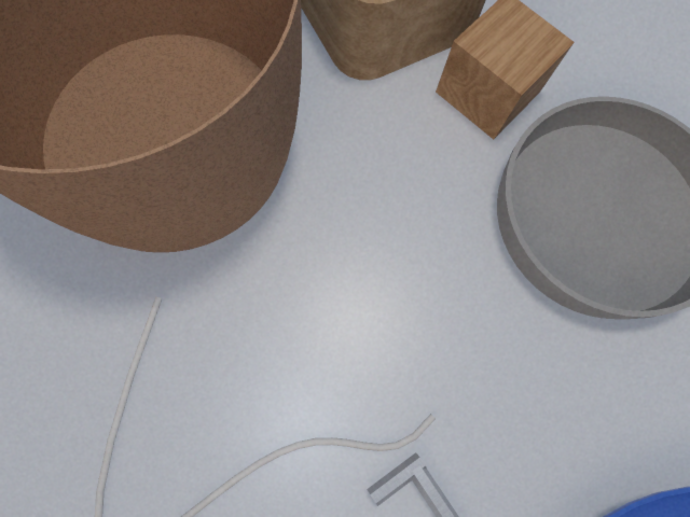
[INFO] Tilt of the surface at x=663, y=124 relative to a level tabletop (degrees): 85
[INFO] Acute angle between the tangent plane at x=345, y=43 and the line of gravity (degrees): 0
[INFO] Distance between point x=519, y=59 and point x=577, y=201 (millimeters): 88
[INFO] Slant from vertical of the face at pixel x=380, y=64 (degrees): 0
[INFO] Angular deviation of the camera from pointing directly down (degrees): 17
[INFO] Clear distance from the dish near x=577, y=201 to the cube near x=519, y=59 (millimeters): 12
